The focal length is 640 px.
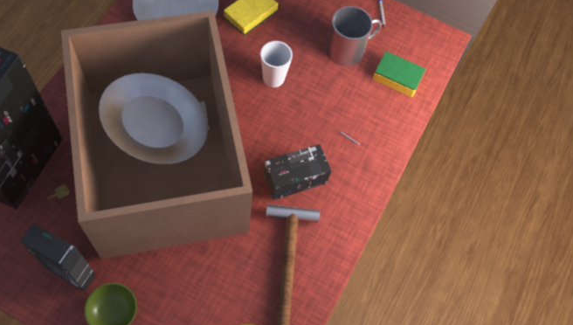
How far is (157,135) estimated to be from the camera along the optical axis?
1.240 meters

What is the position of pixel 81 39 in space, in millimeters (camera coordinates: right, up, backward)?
(-403, 241, -1245)

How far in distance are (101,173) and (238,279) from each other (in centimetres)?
36.9

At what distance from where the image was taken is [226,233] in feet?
4.240

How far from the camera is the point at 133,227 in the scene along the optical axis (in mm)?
1147

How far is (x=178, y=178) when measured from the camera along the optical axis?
4.434 ft

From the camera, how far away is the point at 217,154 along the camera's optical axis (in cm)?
138.3

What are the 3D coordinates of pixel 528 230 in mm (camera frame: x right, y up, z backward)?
(897, -251, -2395)

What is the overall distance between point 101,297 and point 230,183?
34.7cm

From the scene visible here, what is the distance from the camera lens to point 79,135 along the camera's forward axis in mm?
1155

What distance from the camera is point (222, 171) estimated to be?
1367 millimetres

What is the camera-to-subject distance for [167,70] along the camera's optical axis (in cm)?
140.5

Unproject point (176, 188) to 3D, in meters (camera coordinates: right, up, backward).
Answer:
(-0.233, -0.054, -1.342)

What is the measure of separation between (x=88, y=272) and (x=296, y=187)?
44.5 centimetres

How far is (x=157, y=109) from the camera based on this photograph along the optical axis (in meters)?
1.274

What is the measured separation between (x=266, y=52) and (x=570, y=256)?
1.552 metres
